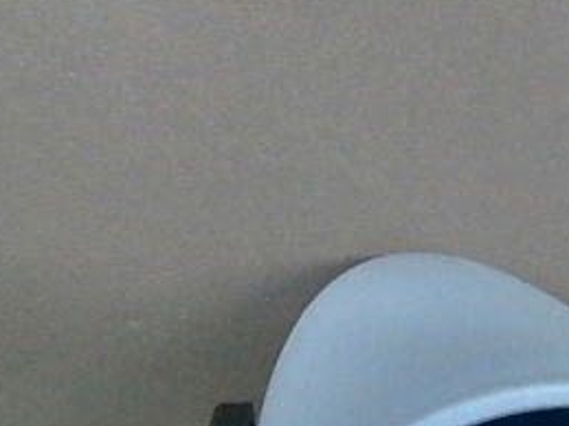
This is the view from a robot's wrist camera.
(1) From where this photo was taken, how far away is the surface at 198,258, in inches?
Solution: 8.0 in
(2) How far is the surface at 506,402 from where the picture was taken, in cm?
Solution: 10.5 cm
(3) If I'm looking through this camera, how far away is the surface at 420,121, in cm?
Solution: 19.6 cm
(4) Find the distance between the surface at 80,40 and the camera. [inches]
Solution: 7.8 in
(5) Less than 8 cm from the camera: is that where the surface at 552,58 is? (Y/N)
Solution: N
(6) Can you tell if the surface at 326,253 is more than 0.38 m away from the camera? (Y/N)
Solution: N
